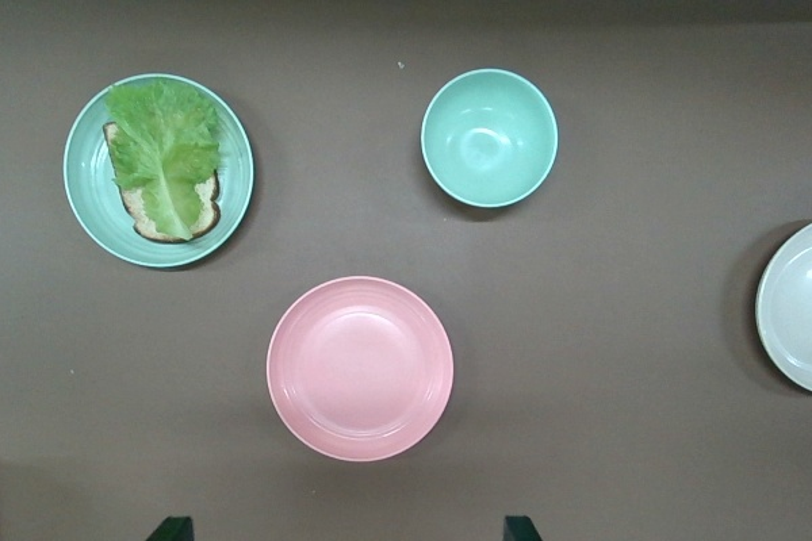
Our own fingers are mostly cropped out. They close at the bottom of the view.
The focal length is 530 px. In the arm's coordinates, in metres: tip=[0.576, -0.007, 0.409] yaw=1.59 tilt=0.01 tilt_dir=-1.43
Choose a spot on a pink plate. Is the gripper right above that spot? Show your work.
Pink plate: pixel (359, 355)
Where the gripper would land: (378, 353)
Error right in the picture ≈ -0.021 m
Error up in the picture ≈ -0.002 m
Picture right, in the arm's axes = (cos(yaw), sin(yaw)) = (cos(1.59), sin(1.59)) = (-0.019, 1.000)
Picture up, in the arm's axes = (-sin(yaw), cos(yaw)) = (-1.000, -0.019)
Move = error right × picture right + error up × picture up = -0.021 × (-0.019, 1.000) + (-0.002) × (-1.000, -0.019) = (0.002, -0.021) m
Target = tip + move = (0.576, -0.007) + (0.002, -0.021) = (0.578, -0.028) m
Distance to move = √(0.002² + (-0.021)²) = 0.021 m
Lined up (within 0.02 m)? 0.021 ≥ 0.02, so no
